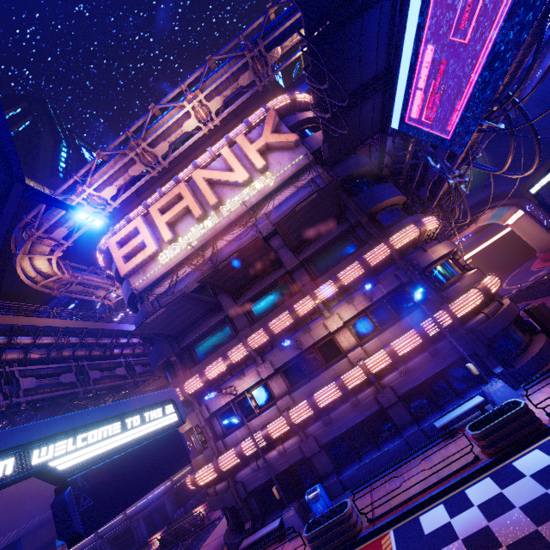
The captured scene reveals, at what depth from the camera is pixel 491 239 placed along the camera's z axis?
71.2m

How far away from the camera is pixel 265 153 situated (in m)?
19.1

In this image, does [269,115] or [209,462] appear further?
[269,115]

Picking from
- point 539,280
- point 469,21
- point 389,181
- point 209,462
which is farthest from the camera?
point 539,280

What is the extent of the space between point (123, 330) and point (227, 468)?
17277mm

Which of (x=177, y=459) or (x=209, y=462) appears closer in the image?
(x=177, y=459)

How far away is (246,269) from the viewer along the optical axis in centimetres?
1661

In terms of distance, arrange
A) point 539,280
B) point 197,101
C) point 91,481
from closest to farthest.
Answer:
point 91,481 → point 197,101 → point 539,280

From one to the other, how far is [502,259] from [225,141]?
7740 centimetres

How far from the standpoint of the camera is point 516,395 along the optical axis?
39.2ft

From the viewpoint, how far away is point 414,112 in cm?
1467

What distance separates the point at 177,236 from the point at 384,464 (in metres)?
18.5

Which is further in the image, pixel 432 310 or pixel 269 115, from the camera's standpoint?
pixel 269 115

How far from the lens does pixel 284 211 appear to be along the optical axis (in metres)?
18.9

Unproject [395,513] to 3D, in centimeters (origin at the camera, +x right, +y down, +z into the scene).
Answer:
(451, 890, 1027)

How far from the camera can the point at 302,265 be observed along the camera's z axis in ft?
59.7

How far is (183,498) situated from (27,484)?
90.5 feet

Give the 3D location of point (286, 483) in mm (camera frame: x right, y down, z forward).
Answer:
(664, 11924, 15734)

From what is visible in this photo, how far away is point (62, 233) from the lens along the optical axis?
20688mm

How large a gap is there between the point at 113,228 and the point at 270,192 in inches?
515

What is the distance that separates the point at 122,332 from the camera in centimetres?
2698

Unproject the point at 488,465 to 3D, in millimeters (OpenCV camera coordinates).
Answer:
(7523, 6706, 9688)

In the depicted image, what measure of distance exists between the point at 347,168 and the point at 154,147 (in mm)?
13507
